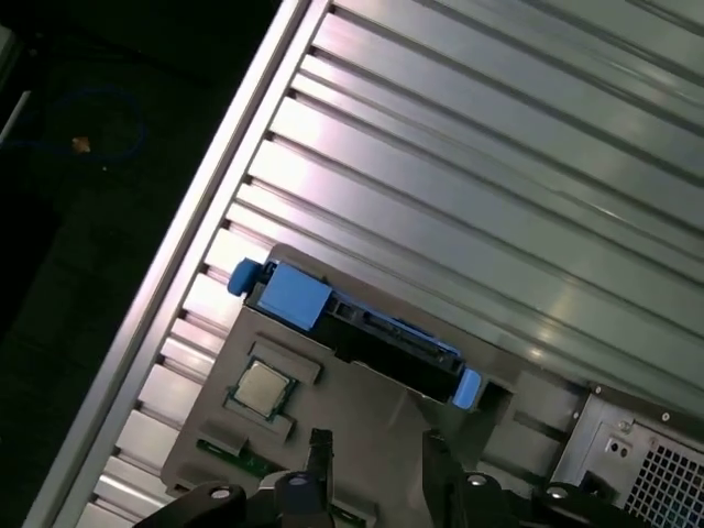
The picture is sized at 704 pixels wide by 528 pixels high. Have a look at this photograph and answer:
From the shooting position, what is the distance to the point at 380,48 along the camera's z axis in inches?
14.04

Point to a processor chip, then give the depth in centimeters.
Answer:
(263, 386), 32.5 centimeters

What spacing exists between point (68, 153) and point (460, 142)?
1193 mm

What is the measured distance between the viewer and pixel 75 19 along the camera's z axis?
1180mm

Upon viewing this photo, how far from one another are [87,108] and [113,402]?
3.662 feet

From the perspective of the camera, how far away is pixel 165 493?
33.7 cm

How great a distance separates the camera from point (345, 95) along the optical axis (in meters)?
0.356

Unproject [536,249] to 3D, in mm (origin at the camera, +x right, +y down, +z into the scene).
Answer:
(150, -16, 353)

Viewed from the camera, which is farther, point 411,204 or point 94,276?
point 94,276

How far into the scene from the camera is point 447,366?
0.193m

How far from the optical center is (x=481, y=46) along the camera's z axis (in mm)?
358

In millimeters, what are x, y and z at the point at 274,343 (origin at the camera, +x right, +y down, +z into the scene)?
(-59, 57, 330)

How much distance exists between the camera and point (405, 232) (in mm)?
351

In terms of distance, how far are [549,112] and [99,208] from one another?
3.823 ft

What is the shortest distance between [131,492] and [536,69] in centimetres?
47.1

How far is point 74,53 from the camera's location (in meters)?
1.173

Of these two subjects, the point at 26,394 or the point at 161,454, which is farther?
the point at 26,394

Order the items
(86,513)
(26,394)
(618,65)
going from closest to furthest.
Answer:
1. (86,513)
2. (618,65)
3. (26,394)
